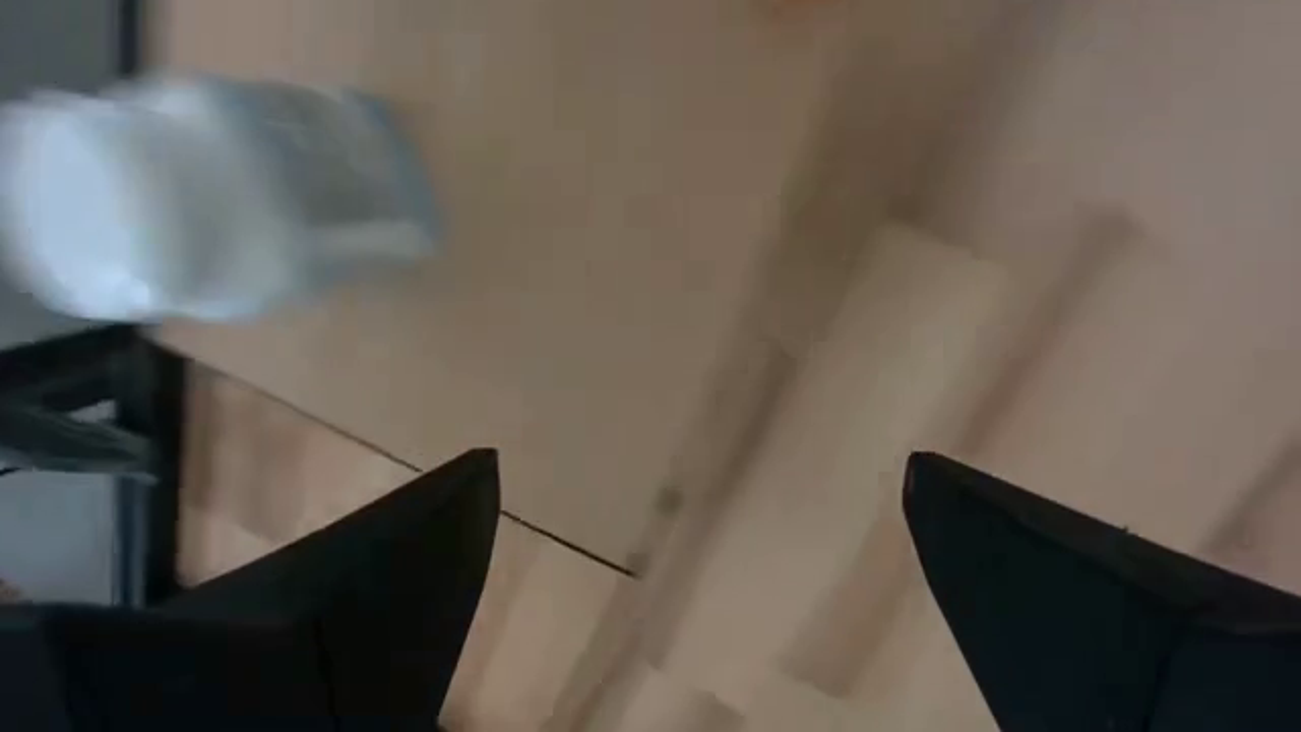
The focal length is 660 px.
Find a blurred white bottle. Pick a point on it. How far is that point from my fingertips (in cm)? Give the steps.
Where the fingertips would meet: at (715, 487), depth ≈ 11.0 cm
Blurred white bottle: at (204, 194), depth ≈ 14.0 cm
Forward = object depth − fingertip depth = 14.0 − 11.0 = 3.0 cm
Right of the fingertips ≈ -10.7 cm
Down from the fingertips ≈ -5.7 cm
Straight-line distance = √(forward² + right² + down²) = √(3.0² + (-10.7)² + (-5.7)²) = 12.5 cm
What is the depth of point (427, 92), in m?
0.179
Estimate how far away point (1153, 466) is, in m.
0.204
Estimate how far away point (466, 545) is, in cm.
9.1
